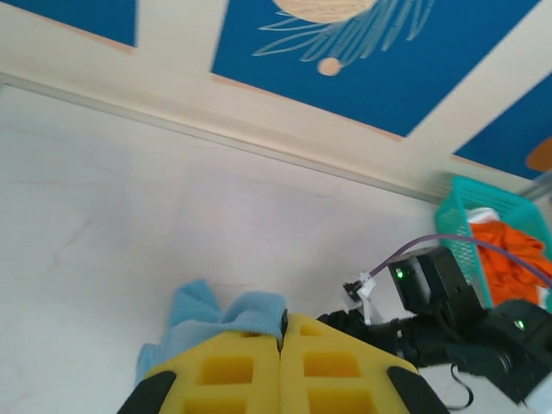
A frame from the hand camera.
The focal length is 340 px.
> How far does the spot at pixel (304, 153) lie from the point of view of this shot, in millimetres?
743
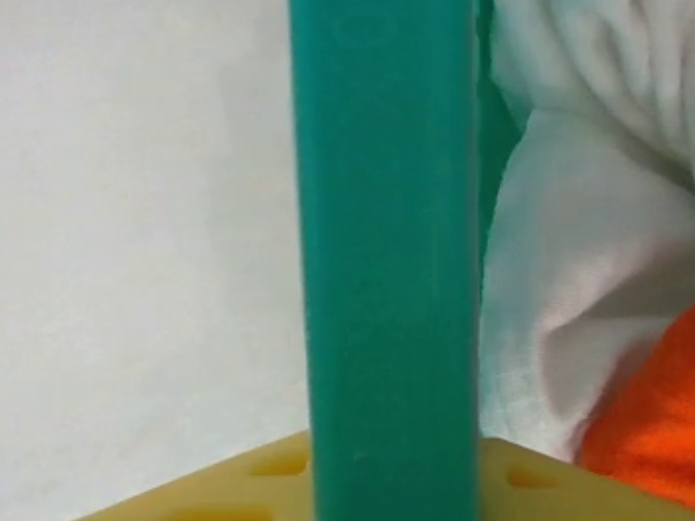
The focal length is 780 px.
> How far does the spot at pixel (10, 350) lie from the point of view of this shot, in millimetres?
172
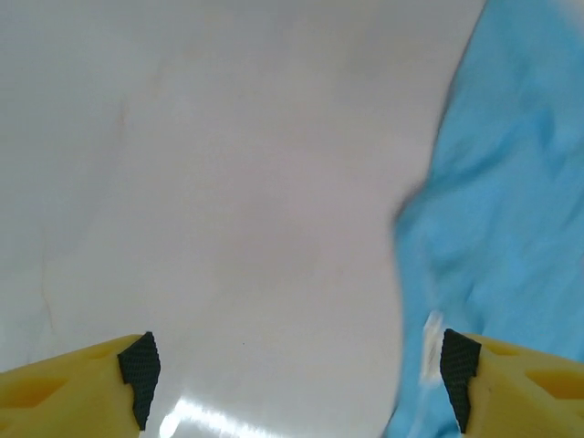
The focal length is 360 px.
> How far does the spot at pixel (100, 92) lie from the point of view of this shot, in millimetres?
246
